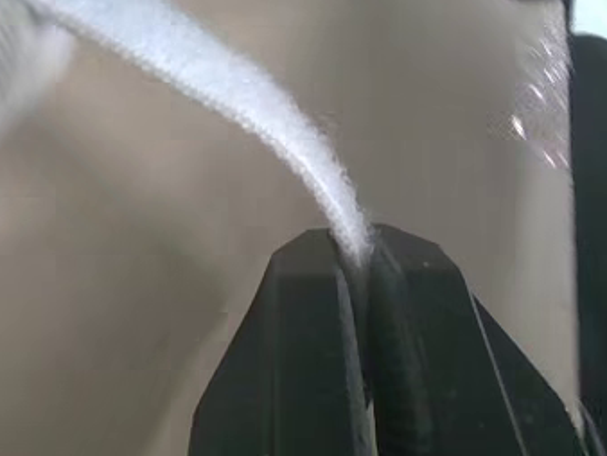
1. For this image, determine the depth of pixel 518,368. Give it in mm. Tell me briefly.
Its depth is about 68 mm.
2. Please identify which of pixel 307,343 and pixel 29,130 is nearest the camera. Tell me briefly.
Pixel 307,343, it seems.
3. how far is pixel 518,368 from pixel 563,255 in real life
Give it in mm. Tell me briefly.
155 mm or so.
